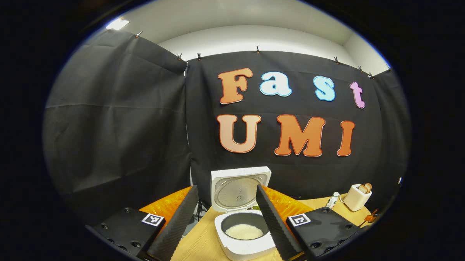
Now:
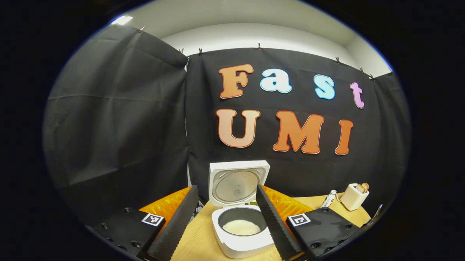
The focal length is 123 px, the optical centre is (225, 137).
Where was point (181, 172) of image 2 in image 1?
[183, 178]
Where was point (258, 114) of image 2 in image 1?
[259, 119]
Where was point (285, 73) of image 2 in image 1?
[285, 75]
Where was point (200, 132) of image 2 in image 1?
[201, 138]
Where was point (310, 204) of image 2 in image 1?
[312, 206]
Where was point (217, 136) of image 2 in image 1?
[218, 142]
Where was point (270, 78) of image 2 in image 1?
[269, 81]
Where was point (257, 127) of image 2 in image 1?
[258, 132]
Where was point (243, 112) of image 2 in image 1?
[244, 118]
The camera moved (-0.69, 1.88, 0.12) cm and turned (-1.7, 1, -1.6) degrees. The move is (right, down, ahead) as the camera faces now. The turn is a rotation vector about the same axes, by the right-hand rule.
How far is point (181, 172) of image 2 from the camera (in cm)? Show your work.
Same point in image 1: (183, 178)
Lens distortion: too large to triangulate
Depth by eye: about 101.2 cm
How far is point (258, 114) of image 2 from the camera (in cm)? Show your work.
Same point in image 1: (259, 119)
Lens distortion: small
With the camera's turn undone = (259, 119) rotated by (1.7, -1, 1.6) degrees = (257, 116)
Shift in y = 116 - 114 = 2 px, too small to triangulate
Depth by eye: about 84.7 cm
